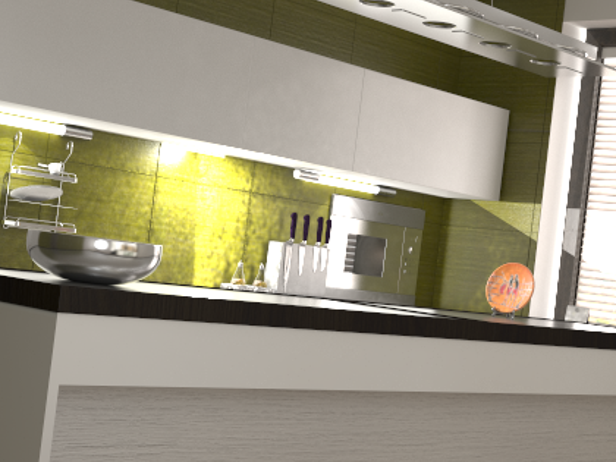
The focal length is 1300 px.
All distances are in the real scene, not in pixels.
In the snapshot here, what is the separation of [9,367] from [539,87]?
3.96 metres

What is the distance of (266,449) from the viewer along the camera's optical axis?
3276 mm

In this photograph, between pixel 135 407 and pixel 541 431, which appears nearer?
pixel 135 407

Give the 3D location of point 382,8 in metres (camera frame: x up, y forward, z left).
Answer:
(0.64, 3.73, -0.21)

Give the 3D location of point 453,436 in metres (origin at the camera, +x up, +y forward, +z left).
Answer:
(-0.61, 3.86, -0.43)

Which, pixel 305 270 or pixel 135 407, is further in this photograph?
pixel 305 270

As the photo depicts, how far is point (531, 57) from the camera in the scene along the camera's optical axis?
4.26 meters

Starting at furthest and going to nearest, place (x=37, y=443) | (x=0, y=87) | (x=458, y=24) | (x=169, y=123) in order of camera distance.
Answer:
(x=169, y=123) > (x=0, y=87) > (x=458, y=24) > (x=37, y=443)

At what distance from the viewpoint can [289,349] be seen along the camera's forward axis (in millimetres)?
3016

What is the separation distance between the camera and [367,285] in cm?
599

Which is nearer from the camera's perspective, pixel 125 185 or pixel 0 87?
pixel 0 87

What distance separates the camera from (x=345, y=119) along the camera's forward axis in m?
5.32

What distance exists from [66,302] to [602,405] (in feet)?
8.09

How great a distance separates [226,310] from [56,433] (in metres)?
0.45

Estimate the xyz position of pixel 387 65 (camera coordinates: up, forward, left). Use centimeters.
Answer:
(76, 601, -37)

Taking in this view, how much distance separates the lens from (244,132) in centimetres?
491

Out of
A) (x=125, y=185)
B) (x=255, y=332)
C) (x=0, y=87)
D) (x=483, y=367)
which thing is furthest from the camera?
(x=125, y=185)

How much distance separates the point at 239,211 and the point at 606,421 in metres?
1.74

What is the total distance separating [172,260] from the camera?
5.13m

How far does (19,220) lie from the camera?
460 cm

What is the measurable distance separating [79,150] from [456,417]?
178cm

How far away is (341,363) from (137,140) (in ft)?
6.77

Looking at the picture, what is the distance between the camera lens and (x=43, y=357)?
2.54 meters
